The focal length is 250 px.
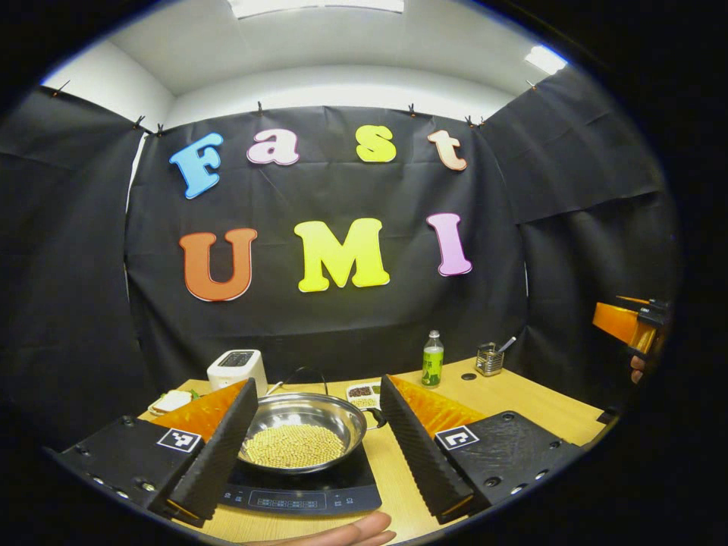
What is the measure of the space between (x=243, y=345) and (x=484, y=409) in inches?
31.76

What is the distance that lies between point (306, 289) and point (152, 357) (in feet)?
2.372

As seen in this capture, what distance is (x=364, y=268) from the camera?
35.77 inches

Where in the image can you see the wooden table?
(522, 402)

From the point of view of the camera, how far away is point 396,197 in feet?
3.154

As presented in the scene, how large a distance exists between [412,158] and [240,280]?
3.139 ft

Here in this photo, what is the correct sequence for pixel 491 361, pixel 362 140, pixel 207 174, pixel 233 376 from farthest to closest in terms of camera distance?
pixel 362 140 > pixel 207 174 > pixel 491 361 > pixel 233 376

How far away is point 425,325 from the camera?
921 millimetres

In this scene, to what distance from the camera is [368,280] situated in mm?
909

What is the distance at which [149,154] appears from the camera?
0.655 m

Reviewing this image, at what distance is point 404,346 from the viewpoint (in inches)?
35.64

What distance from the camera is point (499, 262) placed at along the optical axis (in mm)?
946

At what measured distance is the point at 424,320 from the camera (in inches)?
36.30

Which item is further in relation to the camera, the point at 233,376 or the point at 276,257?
the point at 276,257

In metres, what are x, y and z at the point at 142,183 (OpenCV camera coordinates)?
(-0.937, -0.464, 0.650)

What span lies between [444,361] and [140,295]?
4.135 ft

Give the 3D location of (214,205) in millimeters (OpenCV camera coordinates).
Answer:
(-561, -306, 771)
